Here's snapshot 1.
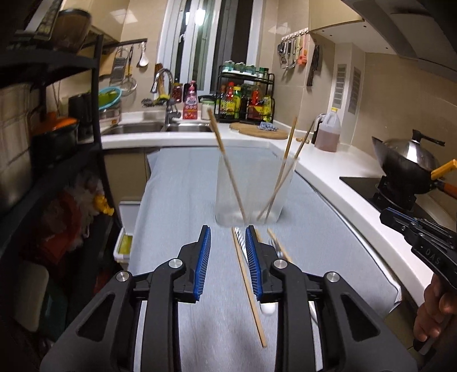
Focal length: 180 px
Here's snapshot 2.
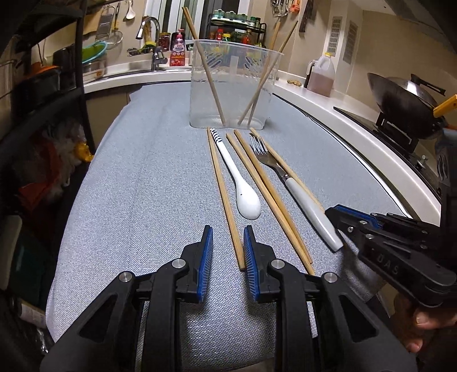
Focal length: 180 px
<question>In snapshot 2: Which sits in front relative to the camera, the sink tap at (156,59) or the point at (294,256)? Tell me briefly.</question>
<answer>The point at (294,256).</answer>
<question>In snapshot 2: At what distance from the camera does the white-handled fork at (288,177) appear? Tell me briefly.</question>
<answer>It's roughly 20.2 cm from the lens.</answer>
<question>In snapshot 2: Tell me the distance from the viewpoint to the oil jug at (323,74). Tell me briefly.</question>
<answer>Looks like 66.1 cm.</answer>
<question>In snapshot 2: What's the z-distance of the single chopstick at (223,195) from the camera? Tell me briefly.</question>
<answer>17.5 cm or so.</answer>
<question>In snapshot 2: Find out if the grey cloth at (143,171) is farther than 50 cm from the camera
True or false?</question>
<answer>false</answer>
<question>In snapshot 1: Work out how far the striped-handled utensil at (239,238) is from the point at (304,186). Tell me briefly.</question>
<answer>Looks like 32.6 cm.</answer>
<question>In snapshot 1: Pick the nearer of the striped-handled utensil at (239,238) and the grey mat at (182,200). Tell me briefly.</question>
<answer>The striped-handled utensil, by the look of it.</answer>
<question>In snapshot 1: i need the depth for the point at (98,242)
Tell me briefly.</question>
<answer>About 59.3 cm.</answer>
